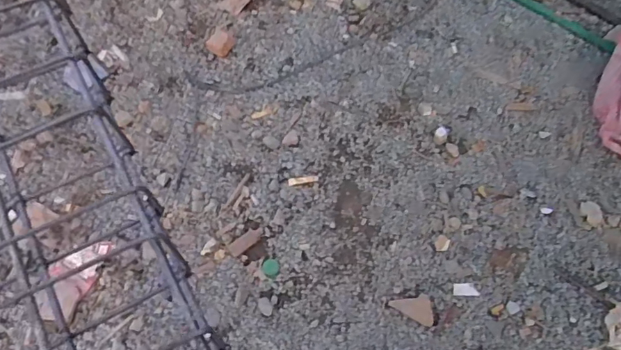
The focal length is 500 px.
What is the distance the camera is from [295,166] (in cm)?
99.9

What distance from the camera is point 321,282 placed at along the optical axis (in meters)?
0.89

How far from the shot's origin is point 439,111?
1010 millimetres

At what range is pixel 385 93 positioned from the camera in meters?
1.05

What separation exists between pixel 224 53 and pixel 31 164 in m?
0.44

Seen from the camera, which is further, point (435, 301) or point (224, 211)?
point (224, 211)

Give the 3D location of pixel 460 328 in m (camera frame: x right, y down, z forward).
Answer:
(0.259, 0.268, 0.834)

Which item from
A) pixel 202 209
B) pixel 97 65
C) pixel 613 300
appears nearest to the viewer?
pixel 613 300

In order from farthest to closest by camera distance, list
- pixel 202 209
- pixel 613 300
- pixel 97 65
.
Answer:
pixel 97 65, pixel 202 209, pixel 613 300

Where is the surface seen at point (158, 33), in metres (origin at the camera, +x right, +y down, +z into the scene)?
(-0.333, -0.311, 1.174)

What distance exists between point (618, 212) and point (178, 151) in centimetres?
84.9

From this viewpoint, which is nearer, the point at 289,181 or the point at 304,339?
the point at 304,339

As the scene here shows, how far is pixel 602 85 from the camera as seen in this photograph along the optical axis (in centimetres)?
95.3

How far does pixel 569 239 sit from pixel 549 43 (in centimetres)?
43.9

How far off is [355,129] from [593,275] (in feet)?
1.73

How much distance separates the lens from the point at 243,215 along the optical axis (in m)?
0.96

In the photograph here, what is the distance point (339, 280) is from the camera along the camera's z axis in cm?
88.9

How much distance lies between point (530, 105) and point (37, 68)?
3.397 ft

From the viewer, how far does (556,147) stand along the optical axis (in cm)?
93.3

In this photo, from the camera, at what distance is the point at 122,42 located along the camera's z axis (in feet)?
3.85

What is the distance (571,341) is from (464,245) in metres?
0.24

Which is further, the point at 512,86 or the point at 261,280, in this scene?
the point at 512,86

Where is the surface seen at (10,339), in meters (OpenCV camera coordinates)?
(-0.506, 0.280, 0.903)
